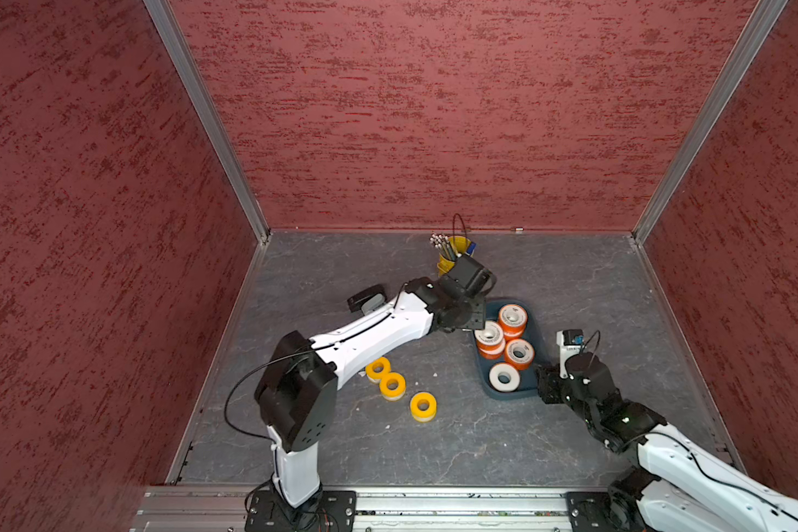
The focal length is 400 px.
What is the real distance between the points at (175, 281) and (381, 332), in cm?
58.9
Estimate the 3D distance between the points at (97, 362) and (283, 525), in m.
0.418
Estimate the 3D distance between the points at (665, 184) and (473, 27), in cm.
68.4
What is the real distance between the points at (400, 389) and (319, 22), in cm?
79.9
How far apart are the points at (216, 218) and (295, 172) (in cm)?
24.0
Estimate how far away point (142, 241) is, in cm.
75.9
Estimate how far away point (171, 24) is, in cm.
79.3
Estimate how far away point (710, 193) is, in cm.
96.4
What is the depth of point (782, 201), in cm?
76.6
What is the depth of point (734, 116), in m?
0.893
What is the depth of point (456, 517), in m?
0.763
